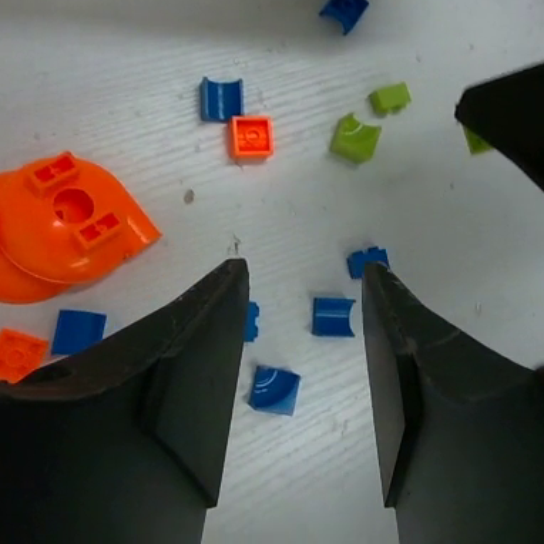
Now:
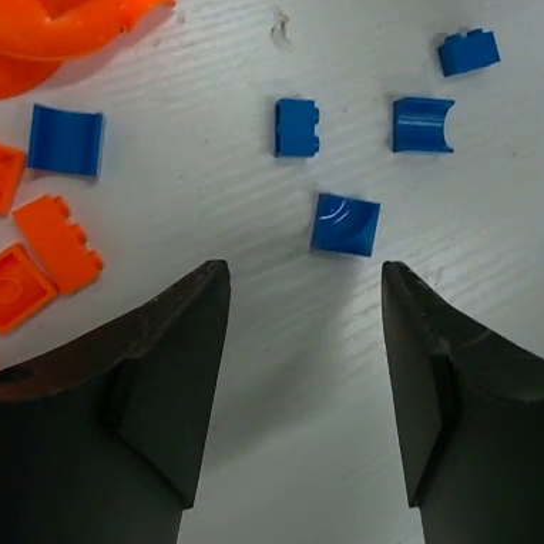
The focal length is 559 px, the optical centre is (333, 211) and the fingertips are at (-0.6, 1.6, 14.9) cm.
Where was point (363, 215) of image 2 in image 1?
[288, 383]
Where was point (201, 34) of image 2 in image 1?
[178, 254]
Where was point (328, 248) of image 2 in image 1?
[261, 408]
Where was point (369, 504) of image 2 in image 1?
out of view
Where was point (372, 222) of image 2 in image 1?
[294, 389]
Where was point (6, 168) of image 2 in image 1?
[34, 354]
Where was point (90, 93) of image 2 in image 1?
[100, 300]
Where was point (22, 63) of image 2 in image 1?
[55, 284]
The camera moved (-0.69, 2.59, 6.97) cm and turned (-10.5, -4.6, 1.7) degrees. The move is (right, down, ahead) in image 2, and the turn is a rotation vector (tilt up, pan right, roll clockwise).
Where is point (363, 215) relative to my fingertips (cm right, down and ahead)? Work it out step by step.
Match in image 1: (288, 383)
Lens distortion: small
With the camera's turn undone = (288, 383) rotated by (10.5, 4.6, -1.7) degrees = (337, 276)
Disparity in y = 276 - 215 = 61 px
Pixels from centre = 276 - 211 = 65 px
Depth = (focal length × move down - pixels from centre × move ahead) / disparity = (559 × 2.59 - 65 × 6.97) / 61 = (1447.81 - 453.05) / 61 = 994.76 / 61 = 16.3 cm
Right of the camera = (x - centre x) × depth / focal length = (363 - 333) × 16.3 / 559 = 0.9 cm
Down from the camera = (y - centre y) × depth / focal length = (215 - 211) × 16.3 / 559 = 0.1 cm
From the fingertips = (right, down, depth) - fingertips = (0.9, 0.1, 16.3) - (-0.6, 1.6, 14.9) = (1.5, -1.5, 1.4) cm
Would closing now pinch that exact spot? no
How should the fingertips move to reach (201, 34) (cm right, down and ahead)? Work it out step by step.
Match in image 1: (178, 254)
Lens distortion: small
With the camera's turn undone = (178, 254) rotated by (10.5, 4.6, -1.7) degrees = (225, 155)
Disparity in y = 155 - 34 = 121 px
Pixels from centre = 155 - 211 = -56 px
Depth = (focal length × move down - pixels from centre × move ahead) / disparity = (559 × 2.59 - (-56) × 6.97) / 121 = (1447.81 - (-390.32)) / 121 = 1838.13 / 121 = 15.2 cm
Right of the camera = (x - centre x) × depth / focal length = (201 - 333) × 15.2 / 559 = -3.6 cm
Down from the camera = (y - centre y) × depth / focal length = (34 - 211) × 15.2 / 559 = -4.8 cm
From the fingertips = (right, down, depth) - fingertips = (-3.6, -4.8, 15.2) - (-0.6, 1.6, 14.9) = (-3.0, -6.4, 0.3) cm
Would closing now pinch that exact spot? no
